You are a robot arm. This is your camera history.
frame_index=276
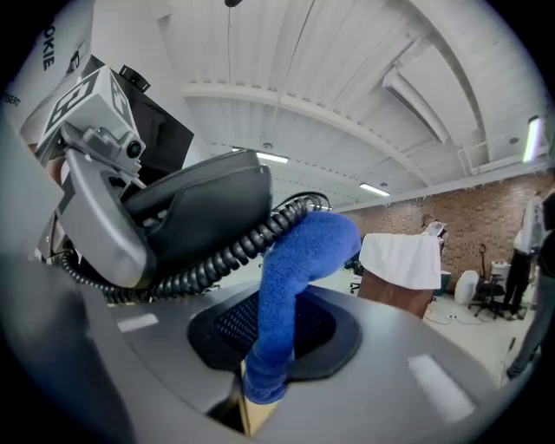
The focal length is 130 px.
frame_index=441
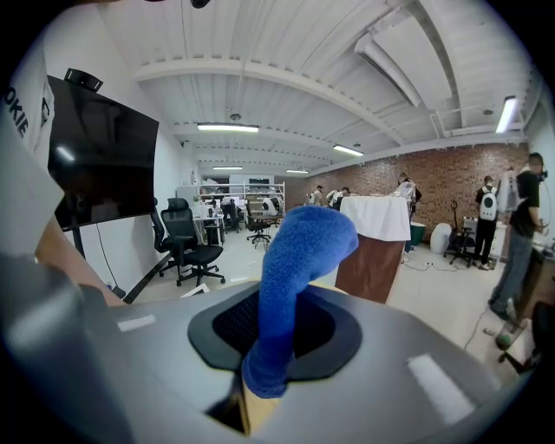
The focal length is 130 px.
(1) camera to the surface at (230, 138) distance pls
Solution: 3.07 m
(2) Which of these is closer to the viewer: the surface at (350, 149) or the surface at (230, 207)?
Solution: the surface at (350, 149)
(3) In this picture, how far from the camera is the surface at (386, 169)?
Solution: 3.01 m
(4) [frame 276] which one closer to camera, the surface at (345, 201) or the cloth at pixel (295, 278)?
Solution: the cloth at pixel (295, 278)
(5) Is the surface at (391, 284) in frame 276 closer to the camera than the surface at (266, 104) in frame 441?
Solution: yes
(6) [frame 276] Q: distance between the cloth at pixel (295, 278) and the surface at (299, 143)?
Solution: 2.85 m
